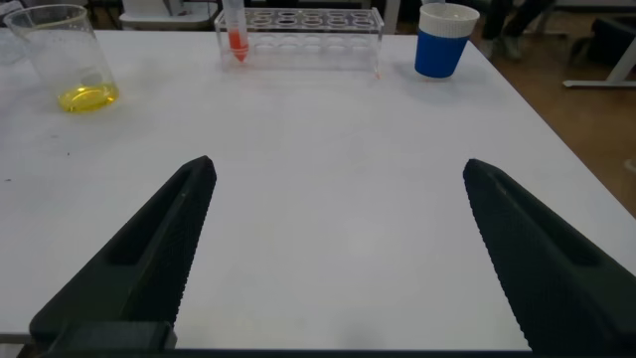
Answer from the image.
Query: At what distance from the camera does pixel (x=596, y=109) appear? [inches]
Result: 72.1 inches.
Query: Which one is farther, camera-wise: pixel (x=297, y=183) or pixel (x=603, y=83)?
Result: Pixel (x=603, y=83).
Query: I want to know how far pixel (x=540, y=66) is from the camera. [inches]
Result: 88.5 inches.
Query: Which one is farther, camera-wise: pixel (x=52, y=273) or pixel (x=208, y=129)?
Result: Pixel (x=208, y=129).
